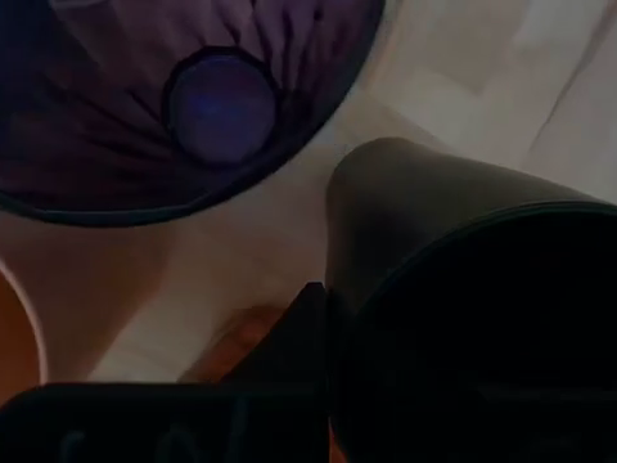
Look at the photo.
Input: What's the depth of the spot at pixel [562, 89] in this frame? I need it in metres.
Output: 0.265 metres
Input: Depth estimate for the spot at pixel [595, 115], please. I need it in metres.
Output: 0.268 metres
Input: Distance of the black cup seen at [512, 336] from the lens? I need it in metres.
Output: 0.132 metres
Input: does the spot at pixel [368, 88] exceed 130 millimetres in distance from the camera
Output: Yep
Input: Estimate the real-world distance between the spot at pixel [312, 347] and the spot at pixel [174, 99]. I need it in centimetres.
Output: 17.1 centimetres
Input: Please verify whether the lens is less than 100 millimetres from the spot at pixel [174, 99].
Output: Nope
